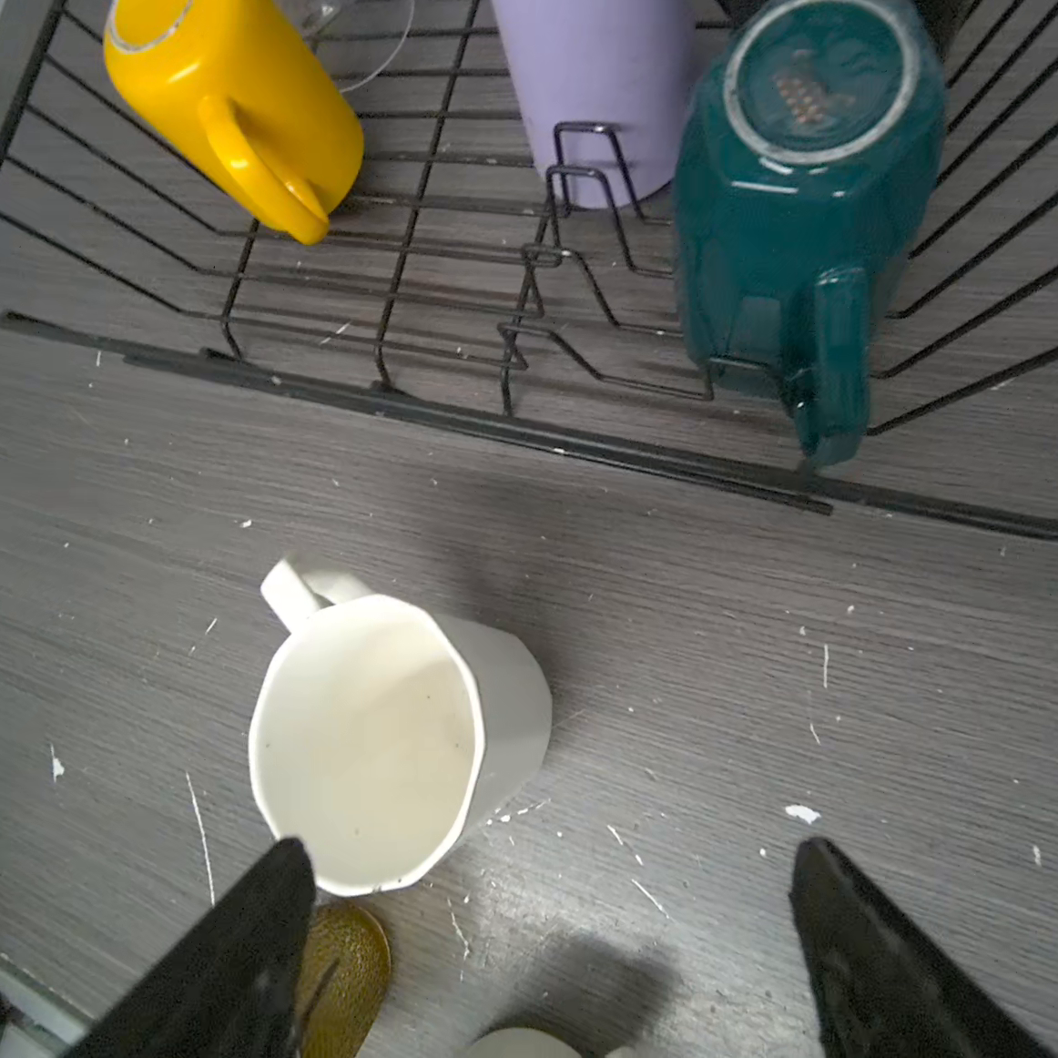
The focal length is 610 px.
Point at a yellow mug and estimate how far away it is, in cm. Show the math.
Position in the image: (214, 69)
Opposite edges: (181, 152), (295, 30)
Apparent span = sqrt((295 - 181)^2 + (152 - 30)^2) = 167 px
Physical span ≈ 7.7 cm
Distance = focal length * physical span / apparent span = 610 * 7.7 / 167 = 28.1 cm
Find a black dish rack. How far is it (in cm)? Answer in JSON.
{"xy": [475, 309], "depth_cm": 31.6}
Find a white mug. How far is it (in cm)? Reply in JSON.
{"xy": [402, 710], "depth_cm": 26.7}
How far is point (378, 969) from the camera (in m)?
0.275
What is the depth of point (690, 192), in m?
0.183
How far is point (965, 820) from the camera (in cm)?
23.6
